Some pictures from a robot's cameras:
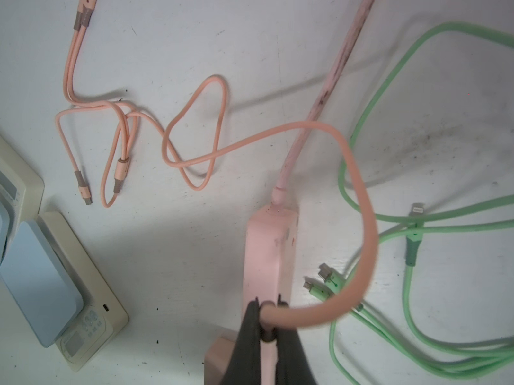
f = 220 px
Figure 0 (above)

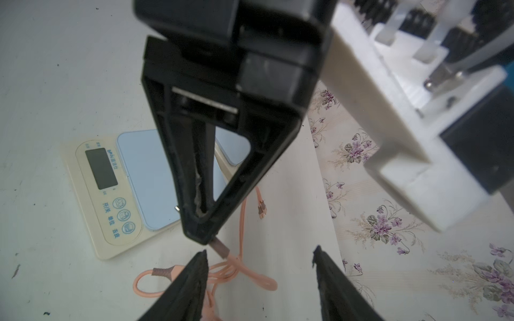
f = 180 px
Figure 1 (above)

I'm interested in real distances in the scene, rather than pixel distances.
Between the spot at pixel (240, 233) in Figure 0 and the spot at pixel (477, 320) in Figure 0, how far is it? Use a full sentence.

The distance from the spot at pixel (477, 320) in Figure 0 to the spot at pixel (240, 233) in Figure 0 is 183 mm.

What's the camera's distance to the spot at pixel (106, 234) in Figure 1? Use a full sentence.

The distance between the lens and the spot at pixel (106, 234) in Figure 1 is 196 mm.

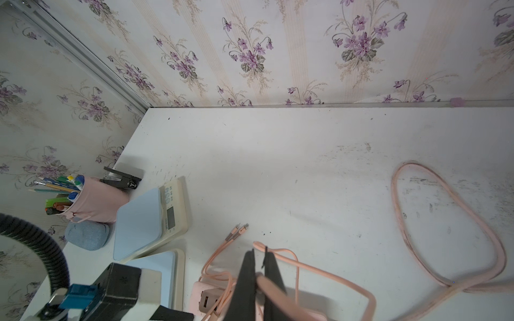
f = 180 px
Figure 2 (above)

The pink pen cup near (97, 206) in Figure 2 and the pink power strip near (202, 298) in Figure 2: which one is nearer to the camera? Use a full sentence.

Comparing the pink pen cup near (97, 206) in Figure 2 with the pink power strip near (202, 298) in Figure 2, the nearer to the camera is the pink power strip.

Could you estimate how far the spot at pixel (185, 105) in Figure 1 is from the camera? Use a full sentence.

Along the camera's viewing axis, the spot at pixel (185, 105) in Figure 1 is 82 mm out.

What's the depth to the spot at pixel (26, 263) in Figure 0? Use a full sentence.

The spot at pixel (26, 263) in Figure 0 is at a depth of 291 mm.

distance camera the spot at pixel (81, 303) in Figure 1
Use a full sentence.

The distance from the camera to the spot at pixel (81, 303) in Figure 1 is 181 mm.

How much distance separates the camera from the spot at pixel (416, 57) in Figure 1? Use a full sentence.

The camera's distance to the spot at pixel (416, 57) in Figure 1 comes out to 79 mm.

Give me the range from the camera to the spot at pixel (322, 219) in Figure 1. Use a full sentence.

The range from the camera to the spot at pixel (322, 219) in Figure 1 is 517 mm.

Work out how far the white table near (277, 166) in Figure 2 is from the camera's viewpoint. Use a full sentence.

The estimated depth of the white table near (277, 166) in Figure 2 from the camera is 411 mm.

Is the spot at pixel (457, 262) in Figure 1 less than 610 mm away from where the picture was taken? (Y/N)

Y

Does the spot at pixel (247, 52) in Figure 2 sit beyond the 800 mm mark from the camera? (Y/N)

N

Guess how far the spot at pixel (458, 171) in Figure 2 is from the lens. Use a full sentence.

The depth of the spot at pixel (458, 171) in Figure 2 is 297 mm.

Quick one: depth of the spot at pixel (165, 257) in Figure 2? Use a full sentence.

The spot at pixel (165, 257) in Figure 2 sits 364 mm from the camera.

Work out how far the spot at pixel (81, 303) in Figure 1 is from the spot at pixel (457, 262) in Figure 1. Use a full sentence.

In the real scene, the spot at pixel (81, 303) in Figure 1 and the spot at pixel (457, 262) in Figure 1 are separated by 625 mm, point to point.

